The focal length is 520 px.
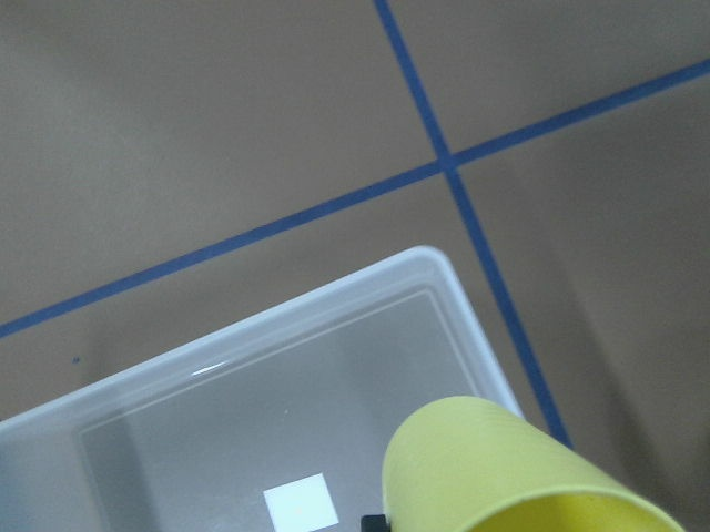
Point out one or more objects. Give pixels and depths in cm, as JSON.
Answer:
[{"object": "pale yellow cup", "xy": [487, 466], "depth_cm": 13.2}]

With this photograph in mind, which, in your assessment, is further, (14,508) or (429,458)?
(14,508)

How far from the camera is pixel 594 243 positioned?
33.9cm

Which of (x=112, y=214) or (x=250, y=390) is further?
(x=112, y=214)

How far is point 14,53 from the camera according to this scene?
43.3 cm

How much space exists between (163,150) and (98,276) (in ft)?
0.362

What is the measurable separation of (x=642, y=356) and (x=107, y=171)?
1.341 ft

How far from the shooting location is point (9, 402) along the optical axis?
0.403 m

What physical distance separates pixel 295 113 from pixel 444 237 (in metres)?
0.144

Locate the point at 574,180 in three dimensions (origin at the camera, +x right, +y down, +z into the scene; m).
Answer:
(0.146, -0.059, 0.345)

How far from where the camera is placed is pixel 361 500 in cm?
34.8

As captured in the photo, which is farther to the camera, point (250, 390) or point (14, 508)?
point (14, 508)

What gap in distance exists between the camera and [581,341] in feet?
1.097

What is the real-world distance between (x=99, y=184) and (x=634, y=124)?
0.393 m

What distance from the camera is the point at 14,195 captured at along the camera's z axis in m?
0.419

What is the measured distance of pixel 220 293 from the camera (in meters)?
0.381

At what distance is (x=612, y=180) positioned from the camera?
340 millimetres

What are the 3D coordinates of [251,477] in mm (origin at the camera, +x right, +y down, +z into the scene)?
(-73, 146, 362)
